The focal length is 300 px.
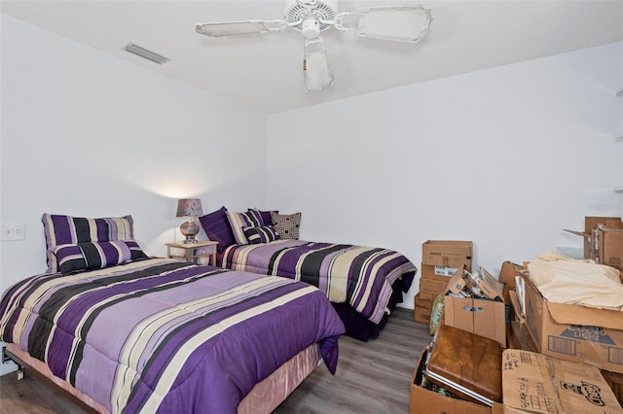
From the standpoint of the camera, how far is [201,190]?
3689mm

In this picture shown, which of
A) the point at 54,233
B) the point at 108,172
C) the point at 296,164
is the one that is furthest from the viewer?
the point at 296,164

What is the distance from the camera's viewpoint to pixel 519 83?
2953mm

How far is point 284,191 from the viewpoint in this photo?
15.0 feet

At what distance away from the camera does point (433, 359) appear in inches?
64.7

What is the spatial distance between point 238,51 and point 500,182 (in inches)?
112

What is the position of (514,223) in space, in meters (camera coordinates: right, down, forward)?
(2.01, 0.16, 2.98)

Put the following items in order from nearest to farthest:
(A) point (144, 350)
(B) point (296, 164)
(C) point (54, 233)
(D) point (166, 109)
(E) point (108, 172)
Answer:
1. (A) point (144, 350)
2. (C) point (54, 233)
3. (E) point (108, 172)
4. (D) point (166, 109)
5. (B) point (296, 164)

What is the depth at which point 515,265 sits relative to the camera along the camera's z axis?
277 centimetres

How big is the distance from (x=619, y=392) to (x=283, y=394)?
1635 millimetres

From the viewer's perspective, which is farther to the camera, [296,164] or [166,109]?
[296,164]

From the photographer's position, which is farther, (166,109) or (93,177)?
(166,109)

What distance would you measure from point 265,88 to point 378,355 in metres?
3.10

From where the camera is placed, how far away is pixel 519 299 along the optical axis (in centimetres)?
212

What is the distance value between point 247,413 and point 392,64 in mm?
3052

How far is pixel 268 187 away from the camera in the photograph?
478 cm

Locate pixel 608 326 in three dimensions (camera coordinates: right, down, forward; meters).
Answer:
(1.38, 0.55, 1.40)

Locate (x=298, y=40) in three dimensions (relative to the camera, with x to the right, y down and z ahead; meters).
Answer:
(-0.11, -1.39, 2.50)

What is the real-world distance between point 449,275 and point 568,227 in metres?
1.14

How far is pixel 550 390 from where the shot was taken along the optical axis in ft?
4.09

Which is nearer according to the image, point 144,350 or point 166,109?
point 144,350

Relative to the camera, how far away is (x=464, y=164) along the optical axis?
3.23 metres

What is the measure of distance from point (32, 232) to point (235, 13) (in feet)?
7.40
